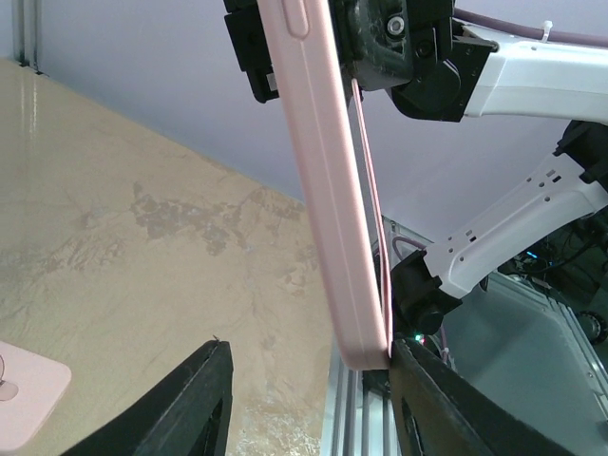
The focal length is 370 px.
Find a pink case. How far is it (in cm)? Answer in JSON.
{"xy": [298, 30], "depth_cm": 6.4}
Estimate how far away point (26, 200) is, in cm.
45.9
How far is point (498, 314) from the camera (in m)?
0.752
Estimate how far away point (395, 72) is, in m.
0.149
